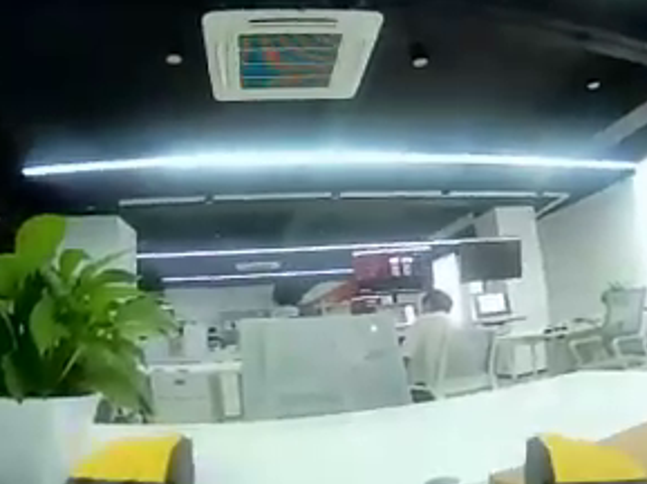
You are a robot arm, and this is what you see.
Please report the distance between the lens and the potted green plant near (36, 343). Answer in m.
0.364 m.
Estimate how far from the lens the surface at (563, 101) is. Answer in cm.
361.6 cm.
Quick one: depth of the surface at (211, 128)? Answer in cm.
363.5 cm.
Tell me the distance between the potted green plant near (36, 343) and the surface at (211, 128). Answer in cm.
347.9 cm.
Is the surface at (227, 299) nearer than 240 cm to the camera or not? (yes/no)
No.
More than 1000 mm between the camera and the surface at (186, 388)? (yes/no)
Yes.
